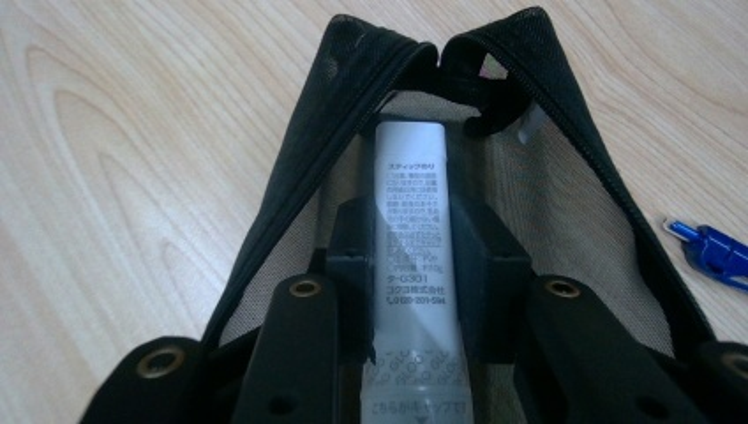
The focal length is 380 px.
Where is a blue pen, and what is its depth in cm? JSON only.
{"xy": [715, 251], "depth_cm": 13.9}
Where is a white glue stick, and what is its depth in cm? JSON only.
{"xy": [417, 384], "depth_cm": 8.2}
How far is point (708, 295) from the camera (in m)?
0.143
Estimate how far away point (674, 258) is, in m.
0.147
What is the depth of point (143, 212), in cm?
15.5
